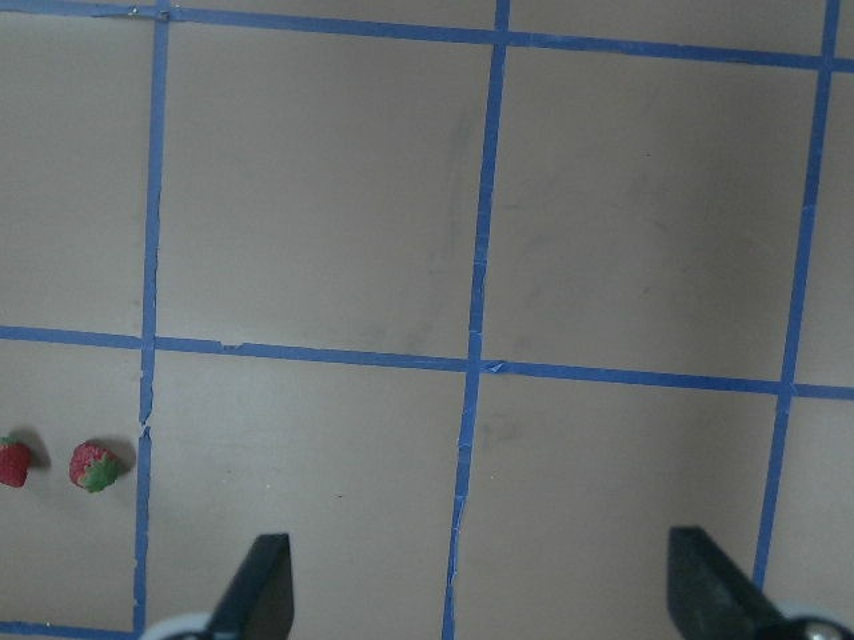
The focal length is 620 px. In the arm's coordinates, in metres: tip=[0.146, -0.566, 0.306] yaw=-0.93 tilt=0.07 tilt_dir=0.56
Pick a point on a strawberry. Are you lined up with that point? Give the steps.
Strawberry: at (94, 470)
Spot straight below the gripper: (447, 384)
Gap right in the picture ~ -0.257 m
Gap up in the picture ~ -0.052 m
Picture right, in the arm's axes = (cos(yaw), sin(yaw)) = (cos(-0.93), sin(-0.93)) = (0.598, -0.802)
Picture up, in the arm's axes = (-sin(yaw), cos(yaw)) = (0.802, 0.598)
Move = gap right * picture right + gap up * picture up = -0.257 * (0.598, -0.802) + (-0.052) * (0.802, 0.598) = (-0.195, 0.175) m
New position = tip + move = (0.146, -0.566) + (-0.195, 0.175) = (-0.049, -0.391) m
Length of the move = sqrt((-0.195)**2 + 0.175**2) = 0.262 m
Lined up (within 0.02 m)? 0.262 >= 0.02, so no
